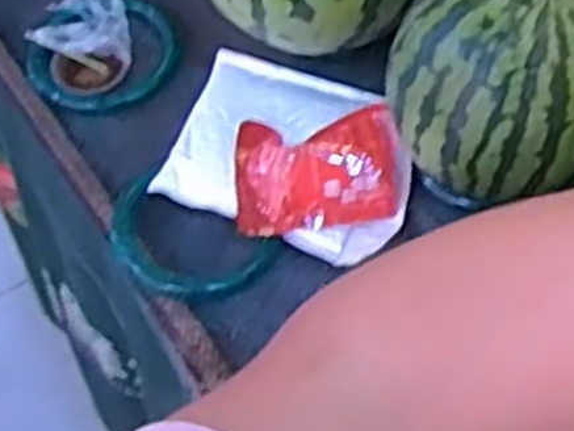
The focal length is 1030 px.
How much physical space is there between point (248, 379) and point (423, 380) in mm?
58

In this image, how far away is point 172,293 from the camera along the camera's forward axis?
0.819m

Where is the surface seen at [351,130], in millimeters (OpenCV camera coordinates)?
(52, -69, 830)

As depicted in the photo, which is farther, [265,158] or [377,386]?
[265,158]

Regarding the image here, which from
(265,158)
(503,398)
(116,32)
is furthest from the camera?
(116,32)

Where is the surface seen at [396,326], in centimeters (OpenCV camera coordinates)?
(3.2, 3.2, 29.8)

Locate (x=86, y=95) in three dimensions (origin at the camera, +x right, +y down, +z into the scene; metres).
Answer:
(-0.186, -0.112, 0.952)

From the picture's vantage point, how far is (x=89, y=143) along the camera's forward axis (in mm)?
925

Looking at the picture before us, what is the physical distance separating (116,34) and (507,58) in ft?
1.378

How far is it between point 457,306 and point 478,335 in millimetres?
11

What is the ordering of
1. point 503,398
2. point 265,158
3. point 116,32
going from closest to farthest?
point 503,398
point 265,158
point 116,32

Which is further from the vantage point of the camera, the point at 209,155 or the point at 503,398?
the point at 209,155

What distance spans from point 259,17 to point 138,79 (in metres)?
0.203

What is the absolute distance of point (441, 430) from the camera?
0.931 ft

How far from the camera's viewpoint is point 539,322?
0.277m

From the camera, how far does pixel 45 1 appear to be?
0.996 metres

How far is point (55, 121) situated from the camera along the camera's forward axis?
936 mm

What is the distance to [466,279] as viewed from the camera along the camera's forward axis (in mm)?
292

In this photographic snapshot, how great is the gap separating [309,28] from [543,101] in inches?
8.02

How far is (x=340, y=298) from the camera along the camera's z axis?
31.6 centimetres

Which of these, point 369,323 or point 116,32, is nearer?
point 369,323

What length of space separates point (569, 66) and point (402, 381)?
0.453 metres

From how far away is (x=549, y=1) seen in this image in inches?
27.22
